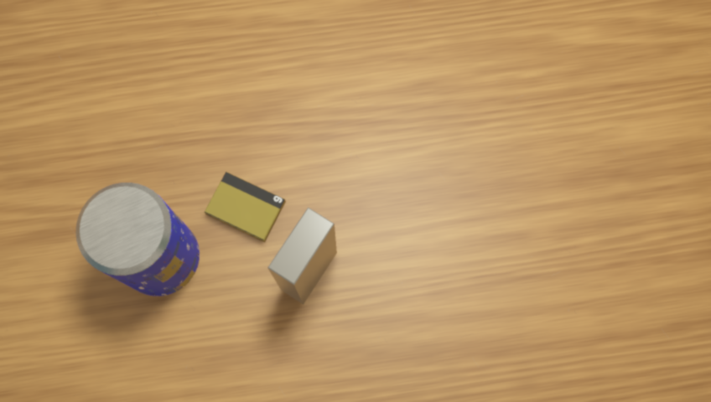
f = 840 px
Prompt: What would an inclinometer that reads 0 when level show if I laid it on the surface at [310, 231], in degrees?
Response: About 0 deg.

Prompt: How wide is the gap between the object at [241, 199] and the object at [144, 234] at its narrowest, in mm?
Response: About 18 millimetres.

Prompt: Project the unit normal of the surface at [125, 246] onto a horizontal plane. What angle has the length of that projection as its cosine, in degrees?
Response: About 90 deg.

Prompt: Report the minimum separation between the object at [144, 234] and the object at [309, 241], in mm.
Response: About 71 millimetres.

